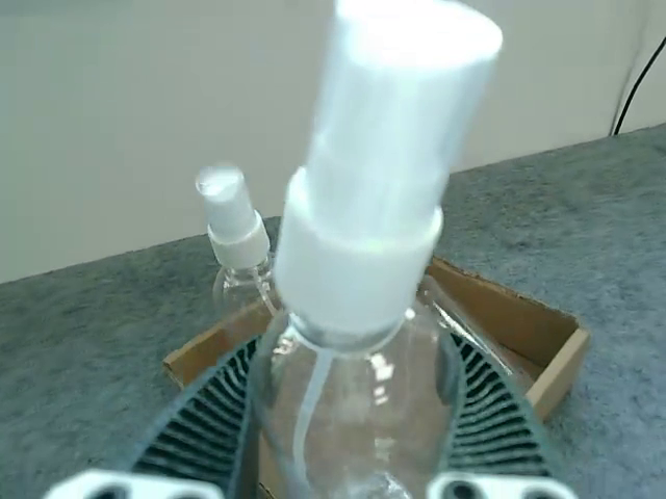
1. how far is the surface at (496, 254) from the surface at (259, 40) in real life
Taking depth into account, the surface at (259, 40) and the surface at (496, 254) are 23.0 centimeters apart.
2. At what distance from the camera does the surface at (86, 218) appear?
The distance from the camera to the surface at (86, 218) is 38.2 centimeters.
3. Please tell me the depth of the surface at (259, 40) as seen from the camera.
The scene depth at the surface at (259, 40) is 33.8 centimeters.
4. Next, the distance between the surface at (33, 211) and the surface at (114, 60).
The surface at (114, 60) lies at a distance from the surface at (33, 211) of about 13.9 centimeters.
5. What distance separates the surface at (114, 60) from the camera?
The estimated depth of the surface at (114, 60) from the camera is 32.5 centimeters.
6. Can you tell how far the surface at (58, 229) is from the camera?
The surface at (58, 229) appears at a camera distance of 38.2 centimeters.
7. Along the viewing direction, how far away is the surface at (157, 152)?
In camera coordinates, the surface at (157, 152) has a depth of 36.6 centimeters.
